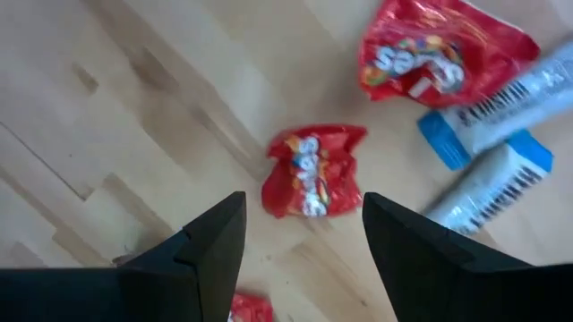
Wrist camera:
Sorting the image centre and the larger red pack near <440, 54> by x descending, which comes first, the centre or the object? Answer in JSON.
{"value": "the object"}
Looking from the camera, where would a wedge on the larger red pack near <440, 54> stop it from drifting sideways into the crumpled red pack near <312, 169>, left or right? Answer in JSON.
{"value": "left"}
